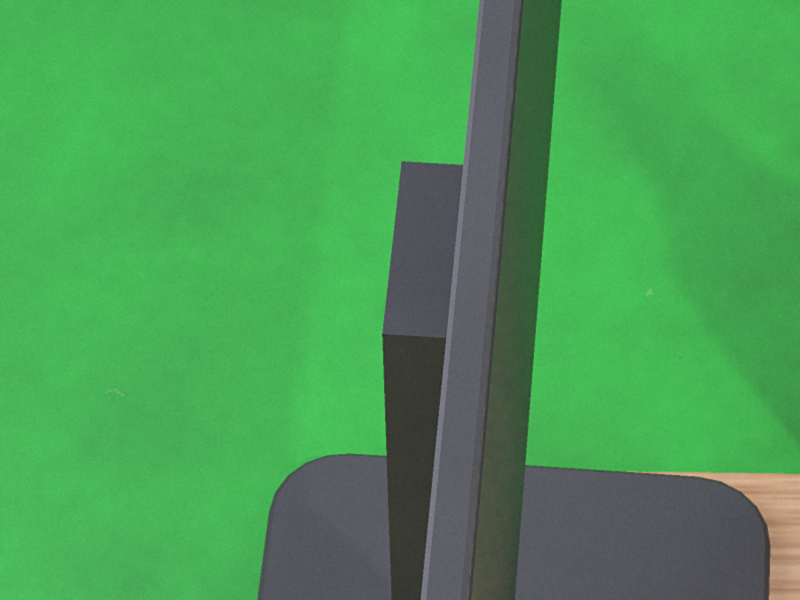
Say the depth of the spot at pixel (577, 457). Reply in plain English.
The distance between the camera and the spot at pixel (577, 457) comes out to 112.4 centimeters.
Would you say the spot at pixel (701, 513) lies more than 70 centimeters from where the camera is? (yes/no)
Yes
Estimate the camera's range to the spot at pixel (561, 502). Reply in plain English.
The estimated depth of the spot at pixel (561, 502) from the camera is 109.9 centimeters.
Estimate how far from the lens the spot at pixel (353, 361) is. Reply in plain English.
The photo places the spot at pixel (353, 361) at a depth of 114.8 centimeters.
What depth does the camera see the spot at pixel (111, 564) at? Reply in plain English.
The distance from the camera to the spot at pixel (111, 564) is 110.2 centimeters.
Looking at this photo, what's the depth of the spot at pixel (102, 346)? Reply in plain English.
The camera is separated from the spot at pixel (102, 346) by 115.4 centimeters.
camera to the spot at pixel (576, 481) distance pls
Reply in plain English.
The camera is separated from the spot at pixel (576, 481) by 110.4 centimeters.
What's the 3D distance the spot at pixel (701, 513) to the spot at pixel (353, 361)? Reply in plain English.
The distance of the spot at pixel (701, 513) from the spot at pixel (353, 361) is about 13.9 centimeters.
